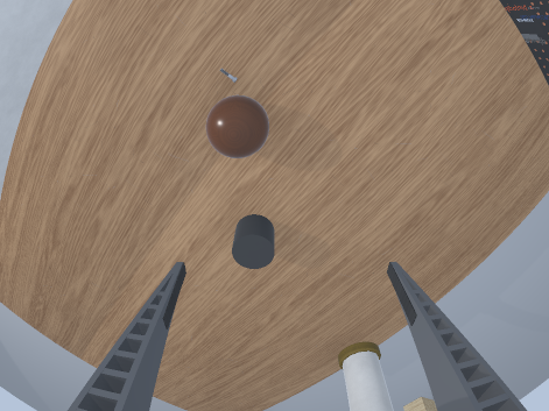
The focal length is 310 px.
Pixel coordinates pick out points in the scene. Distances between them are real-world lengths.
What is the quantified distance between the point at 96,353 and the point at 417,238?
0.740 meters

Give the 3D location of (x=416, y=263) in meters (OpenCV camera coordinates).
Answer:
(0.236, 0.099, 0.469)

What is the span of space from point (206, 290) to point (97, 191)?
0.770 ft

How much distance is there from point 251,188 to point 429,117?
25.6 centimetres

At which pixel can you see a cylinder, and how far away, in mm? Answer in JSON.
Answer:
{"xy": [253, 242], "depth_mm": 381}

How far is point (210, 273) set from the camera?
0.470 m

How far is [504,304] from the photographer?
1.441 meters

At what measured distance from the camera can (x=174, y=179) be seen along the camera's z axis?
0.395 metres

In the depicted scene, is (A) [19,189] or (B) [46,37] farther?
(B) [46,37]

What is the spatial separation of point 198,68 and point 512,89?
1.433 feet

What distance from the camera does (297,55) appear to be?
32.4cm

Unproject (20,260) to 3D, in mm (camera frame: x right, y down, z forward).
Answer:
(-516, 117, 471)

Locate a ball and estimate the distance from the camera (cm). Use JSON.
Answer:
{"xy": [237, 126], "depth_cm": 29.5}

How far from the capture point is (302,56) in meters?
0.325

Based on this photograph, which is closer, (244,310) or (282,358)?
(244,310)

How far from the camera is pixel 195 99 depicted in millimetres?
347

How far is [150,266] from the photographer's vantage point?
0.465 meters

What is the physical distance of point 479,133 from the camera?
365 millimetres
